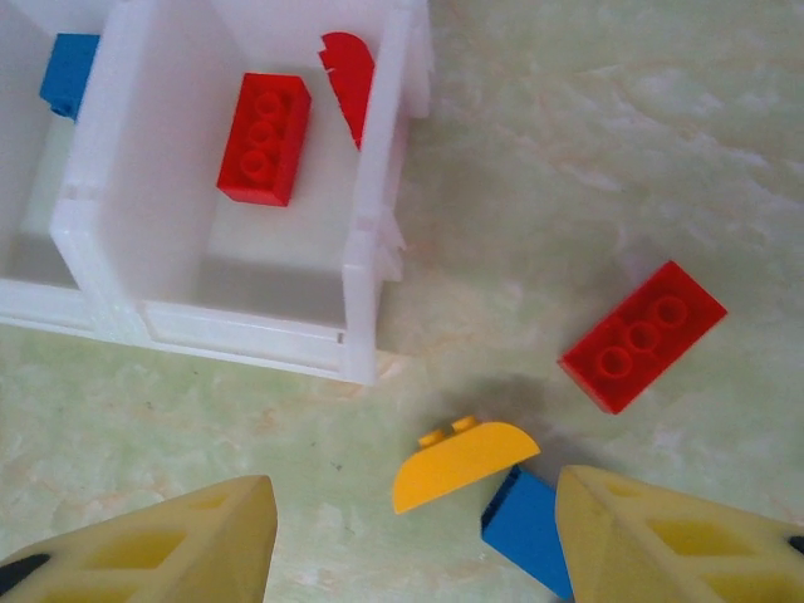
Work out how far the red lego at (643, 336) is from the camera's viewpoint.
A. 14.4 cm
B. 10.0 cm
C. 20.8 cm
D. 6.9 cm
C. 20.8 cm
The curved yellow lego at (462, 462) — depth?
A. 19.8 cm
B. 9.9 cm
A. 19.8 cm
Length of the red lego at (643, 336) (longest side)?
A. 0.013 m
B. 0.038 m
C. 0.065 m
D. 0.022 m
C. 0.065 m
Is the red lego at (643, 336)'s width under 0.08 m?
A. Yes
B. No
A. Yes
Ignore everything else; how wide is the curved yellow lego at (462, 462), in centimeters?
2.1 cm
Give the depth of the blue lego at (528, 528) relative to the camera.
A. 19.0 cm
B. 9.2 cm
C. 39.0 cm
A. 19.0 cm
